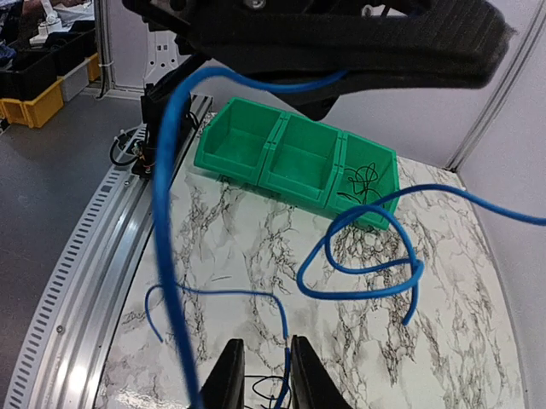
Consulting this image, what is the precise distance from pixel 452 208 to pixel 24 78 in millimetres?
1012

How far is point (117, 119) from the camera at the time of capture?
601 mm

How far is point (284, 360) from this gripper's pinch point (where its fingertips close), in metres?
0.291

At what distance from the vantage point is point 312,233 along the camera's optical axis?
0.490 metres

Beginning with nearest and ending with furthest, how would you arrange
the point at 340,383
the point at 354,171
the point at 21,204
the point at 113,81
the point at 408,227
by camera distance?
the point at 340,383 < the point at 21,204 < the point at 408,227 < the point at 354,171 < the point at 113,81

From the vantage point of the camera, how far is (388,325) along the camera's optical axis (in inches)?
15.64

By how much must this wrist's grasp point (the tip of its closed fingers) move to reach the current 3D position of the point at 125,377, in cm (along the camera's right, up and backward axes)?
(-17.1, -16.1, -19.1)

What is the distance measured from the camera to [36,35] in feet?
2.803

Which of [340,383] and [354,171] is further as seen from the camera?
[354,171]

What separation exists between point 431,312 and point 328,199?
267 mm

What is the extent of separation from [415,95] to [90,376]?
0.854 meters

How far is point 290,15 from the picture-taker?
63mm

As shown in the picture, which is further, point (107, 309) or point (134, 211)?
point (134, 211)

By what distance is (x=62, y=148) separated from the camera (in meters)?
0.513

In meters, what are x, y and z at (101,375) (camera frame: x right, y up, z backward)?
(-0.202, -0.213, -0.280)

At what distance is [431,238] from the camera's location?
1.752 feet

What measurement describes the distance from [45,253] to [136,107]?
0.417 metres

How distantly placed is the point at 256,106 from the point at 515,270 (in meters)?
0.672

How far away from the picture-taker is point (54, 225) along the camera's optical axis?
1.307 feet

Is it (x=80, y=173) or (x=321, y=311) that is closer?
(x=321, y=311)

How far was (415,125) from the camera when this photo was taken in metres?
0.713

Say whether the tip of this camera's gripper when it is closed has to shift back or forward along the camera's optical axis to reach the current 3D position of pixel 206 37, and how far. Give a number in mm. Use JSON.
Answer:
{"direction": "back", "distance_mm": 17}

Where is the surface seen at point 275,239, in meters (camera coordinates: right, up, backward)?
(0.016, -0.060, -0.467)

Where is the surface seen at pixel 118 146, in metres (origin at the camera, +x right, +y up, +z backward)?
(-0.302, 0.115, -0.543)

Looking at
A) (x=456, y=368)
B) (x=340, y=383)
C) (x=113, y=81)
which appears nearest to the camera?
(x=340, y=383)

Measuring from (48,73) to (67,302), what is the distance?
519 mm

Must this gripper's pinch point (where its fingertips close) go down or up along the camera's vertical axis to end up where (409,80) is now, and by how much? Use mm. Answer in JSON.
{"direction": "up", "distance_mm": 80}
